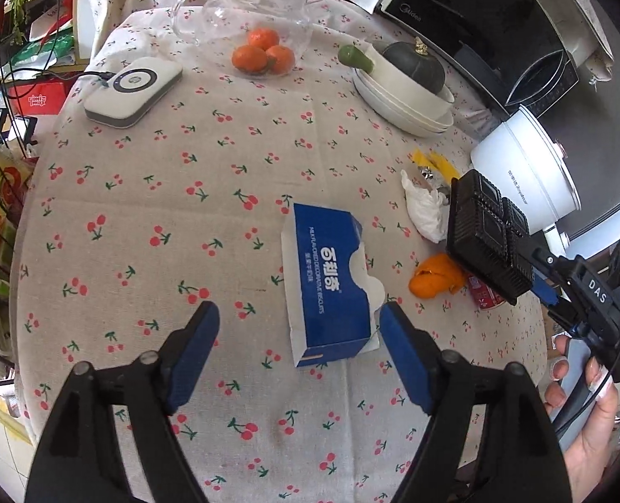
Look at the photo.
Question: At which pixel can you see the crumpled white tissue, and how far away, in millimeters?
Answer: (426, 211), 230 millimeters

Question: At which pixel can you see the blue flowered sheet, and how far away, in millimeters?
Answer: no blue flowered sheet in view

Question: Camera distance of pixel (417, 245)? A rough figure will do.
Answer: 240 millimeters

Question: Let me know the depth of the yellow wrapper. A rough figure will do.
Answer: 284 millimeters

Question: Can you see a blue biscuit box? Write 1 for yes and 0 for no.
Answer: 1

